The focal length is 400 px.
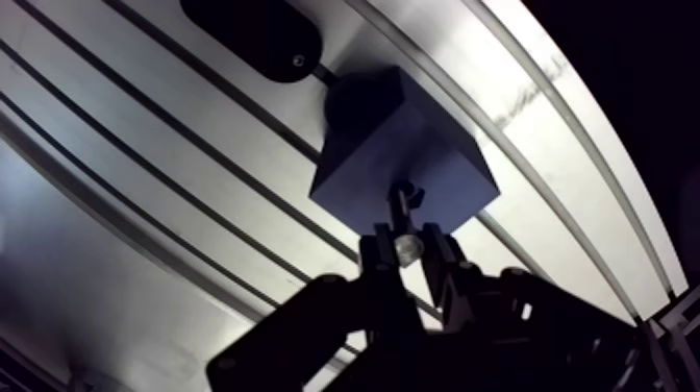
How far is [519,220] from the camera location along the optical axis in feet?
0.954

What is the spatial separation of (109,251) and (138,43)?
0.209 metres

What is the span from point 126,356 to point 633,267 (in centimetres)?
61.1

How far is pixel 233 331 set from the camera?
0.393 m

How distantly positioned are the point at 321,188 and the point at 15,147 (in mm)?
313

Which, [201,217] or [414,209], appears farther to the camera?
[201,217]

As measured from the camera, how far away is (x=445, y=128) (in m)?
0.207

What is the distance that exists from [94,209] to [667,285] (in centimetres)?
60.3

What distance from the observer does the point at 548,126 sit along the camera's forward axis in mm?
247

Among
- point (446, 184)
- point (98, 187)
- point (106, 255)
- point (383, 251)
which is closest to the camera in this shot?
point (383, 251)

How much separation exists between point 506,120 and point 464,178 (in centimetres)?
8.1

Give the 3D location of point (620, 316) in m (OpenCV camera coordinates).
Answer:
(0.315, 0.128, 0.345)

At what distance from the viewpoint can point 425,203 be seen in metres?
0.211

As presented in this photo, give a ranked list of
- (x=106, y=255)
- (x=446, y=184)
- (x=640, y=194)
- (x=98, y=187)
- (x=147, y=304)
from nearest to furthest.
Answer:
1. (x=446, y=184)
2. (x=640, y=194)
3. (x=98, y=187)
4. (x=106, y=255)
5. (x=147, y=304)

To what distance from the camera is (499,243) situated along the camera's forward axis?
1.004 ft

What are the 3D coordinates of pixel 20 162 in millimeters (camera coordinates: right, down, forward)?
(-303, -37, 296)

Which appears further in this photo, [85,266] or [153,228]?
[85,266]

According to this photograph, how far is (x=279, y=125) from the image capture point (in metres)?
0.276

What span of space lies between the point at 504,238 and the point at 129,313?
397 mm

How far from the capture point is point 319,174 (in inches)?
8.90

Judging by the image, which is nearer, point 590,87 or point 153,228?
point 590,87

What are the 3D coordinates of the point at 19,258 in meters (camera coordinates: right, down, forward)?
(-0.397, 0.073, 0.383)

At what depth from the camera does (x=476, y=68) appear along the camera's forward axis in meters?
0.233
